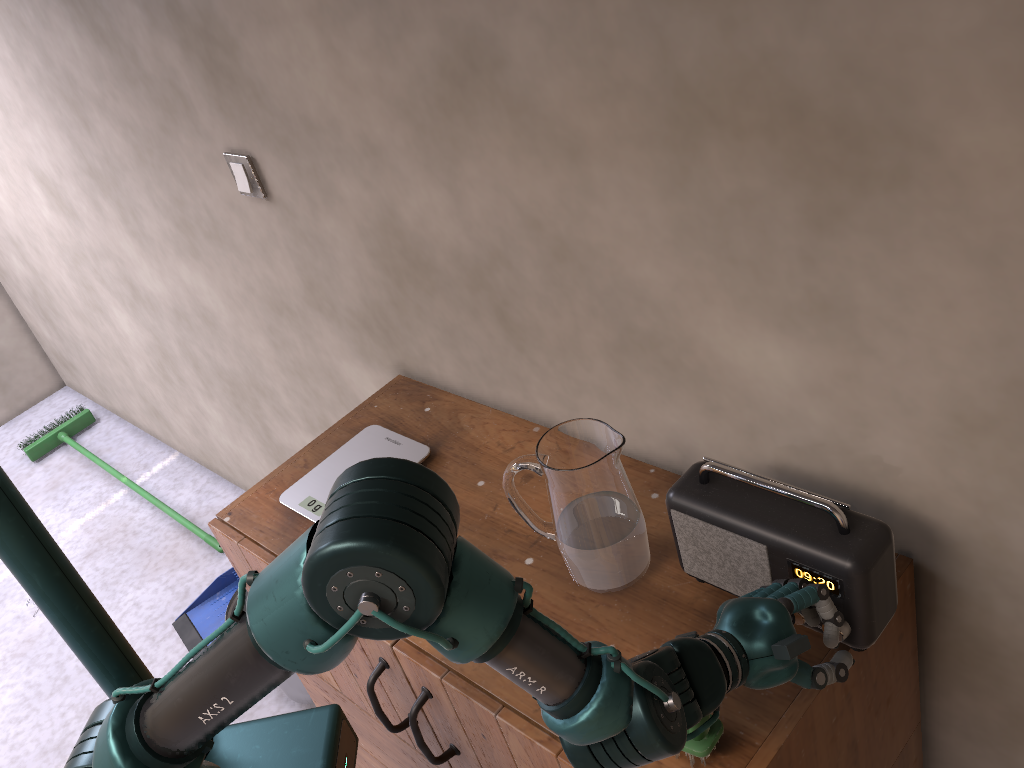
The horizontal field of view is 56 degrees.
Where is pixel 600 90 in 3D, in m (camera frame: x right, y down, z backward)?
(0.100, -0.330, -1.091)

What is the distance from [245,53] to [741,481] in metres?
1.054

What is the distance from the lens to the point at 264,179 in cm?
177.3

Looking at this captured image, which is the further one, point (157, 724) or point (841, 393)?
point (841, 393)

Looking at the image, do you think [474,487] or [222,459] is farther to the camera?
[222,459]

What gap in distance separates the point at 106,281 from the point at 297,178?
138.9 centimetres

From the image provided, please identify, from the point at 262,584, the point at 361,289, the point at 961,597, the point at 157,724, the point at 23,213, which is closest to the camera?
the point at 262,584

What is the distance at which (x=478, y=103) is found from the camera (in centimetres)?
124.6

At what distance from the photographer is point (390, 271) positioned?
1651 mm

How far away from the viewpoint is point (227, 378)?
8.436 feet

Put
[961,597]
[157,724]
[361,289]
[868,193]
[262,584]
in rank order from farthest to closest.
1. [361,289]
2. [961,597]
3. [868,193]
4. [157,724]
5. [262,584]

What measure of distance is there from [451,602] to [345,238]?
1.077 meters

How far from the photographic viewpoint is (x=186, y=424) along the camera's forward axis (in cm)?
311.9

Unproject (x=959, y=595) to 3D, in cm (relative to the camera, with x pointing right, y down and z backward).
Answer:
(53.6, 25.4, -116.2)

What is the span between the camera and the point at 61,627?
1.063 meters

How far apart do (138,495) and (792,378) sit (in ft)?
8.686

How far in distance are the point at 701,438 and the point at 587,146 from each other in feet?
1.418

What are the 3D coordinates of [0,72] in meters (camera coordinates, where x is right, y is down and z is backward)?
(-1.272, -0.775, -2.411)

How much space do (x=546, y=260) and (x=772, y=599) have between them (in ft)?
1.874

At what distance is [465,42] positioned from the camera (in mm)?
1198

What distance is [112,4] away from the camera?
1.787 m

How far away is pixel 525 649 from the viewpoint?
2.539 ft

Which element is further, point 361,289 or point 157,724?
point 361,289
